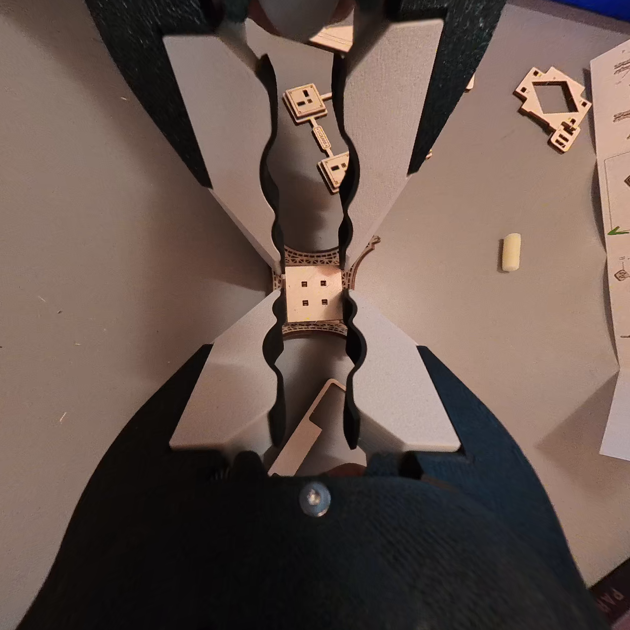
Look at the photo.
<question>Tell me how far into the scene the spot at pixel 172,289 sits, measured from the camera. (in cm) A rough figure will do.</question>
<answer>~16 cm.</answer>
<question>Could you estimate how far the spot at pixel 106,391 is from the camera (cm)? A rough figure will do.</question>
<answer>~15 cm.</answer>
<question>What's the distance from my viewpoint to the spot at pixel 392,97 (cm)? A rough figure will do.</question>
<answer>~8 cm.</answer>
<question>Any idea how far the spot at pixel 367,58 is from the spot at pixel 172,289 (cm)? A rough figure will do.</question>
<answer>~15 cm.</answer>
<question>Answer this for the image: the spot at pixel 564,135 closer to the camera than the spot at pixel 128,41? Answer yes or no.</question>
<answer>No.</answer>
